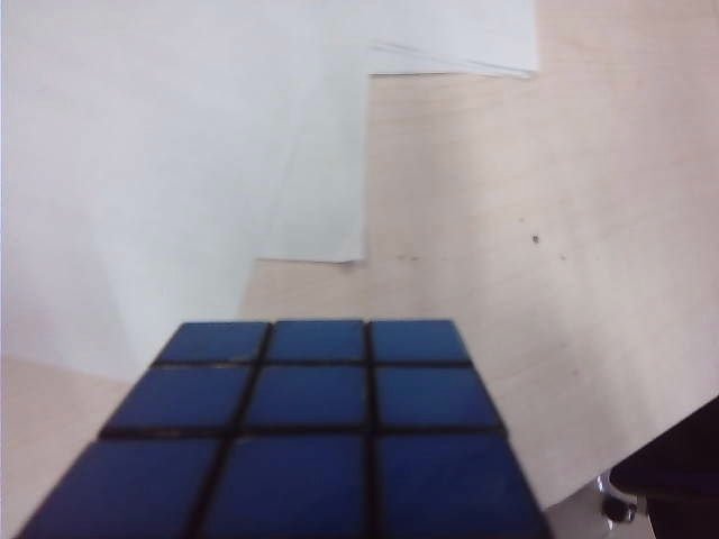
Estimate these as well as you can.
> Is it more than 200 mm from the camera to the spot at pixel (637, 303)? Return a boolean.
True
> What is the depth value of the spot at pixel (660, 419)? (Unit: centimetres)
34.1 cm from the camera.
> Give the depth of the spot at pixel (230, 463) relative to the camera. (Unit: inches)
Approximately 2.7 in.
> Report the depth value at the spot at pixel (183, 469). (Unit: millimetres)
It's 66 mm away.
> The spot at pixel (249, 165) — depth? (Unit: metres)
Around 0.228 m.
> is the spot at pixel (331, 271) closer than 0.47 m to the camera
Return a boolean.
True
